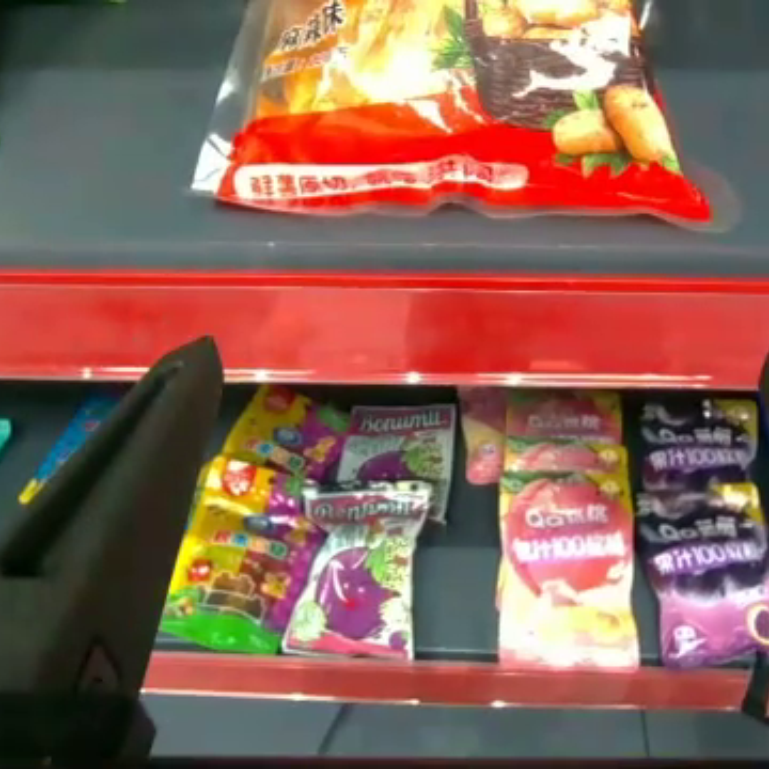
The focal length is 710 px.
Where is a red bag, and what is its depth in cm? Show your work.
Location: (456, 107)
Edge pixels: (218, 101), (662, 111)
Span in pixels = √((662 - 218)² + (111 - 101)²) = 444 px
True span ≈ 15.9 cm
Depth = focal length × true span / span in pixels = 710 × 15.9 / 444 = 25.4 cm
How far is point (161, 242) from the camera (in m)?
0.243
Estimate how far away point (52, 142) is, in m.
0.292
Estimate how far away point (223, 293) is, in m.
0.238
